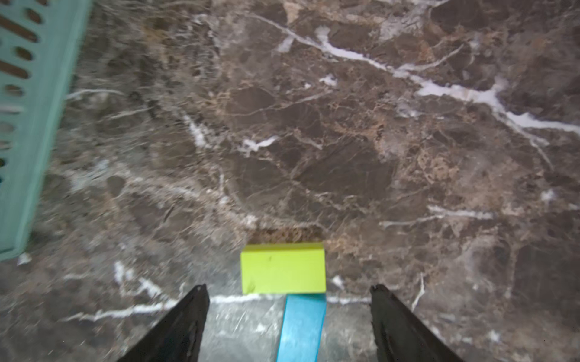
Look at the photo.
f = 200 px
**Question:** What size is the short lime-green block at <281, 268> along its longest edge?
**Answer:** Somewhere around 6.0 centimeters.

**Question:** Along the viewing direction, how far away is the short lime-green block at <281, 268>?
**Answer:** The short lime-green block at <281, 268> sits about 14.6 centimeters away.

**Question:** Estimate how far from the lens the teal blue block at <304, 312> is.
**Answer:** I'd estimate 14.6 centimeters.

